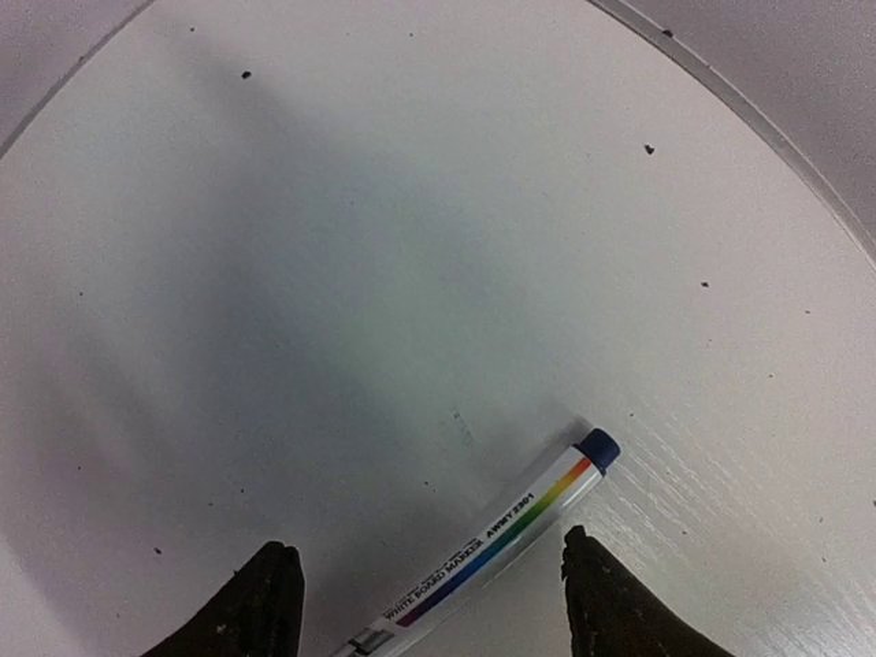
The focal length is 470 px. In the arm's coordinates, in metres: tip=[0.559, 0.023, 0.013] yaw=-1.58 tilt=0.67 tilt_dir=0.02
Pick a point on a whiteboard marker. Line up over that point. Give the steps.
Whiteboard marker: pixel (485, 546)
Going straight down, the gripper lands at: (438, 553)
Offset right in the picture: about 0.011 m
Offset up in the picture: about 0.002 m
Picture right, in the arm's axes = (cos(yaw), sin(yaw)) = (cos(-1.58), sin(-1.58)) = (-0.009, -1.000)
Picture up, in the arm's axes = (-sin(yaw), cos(yaw)) = (1.000, -0.009)
Move = offset right * picture right + offset up * picture up = 0.011 * (-0.009, -1.000) + 0.002 * (1.000, -0.009) = (0.002, -0.011) m
New position = tip + move = (0.559, 0.023) + (0.002, -0.011) = (0.561, 0.012) m
Distance to move = sqrt(0.002^2 + (-0.011)^2) = 0.011 m
Lined up before the move (within 0.02 m)? 0.011 < 0.02, so yes
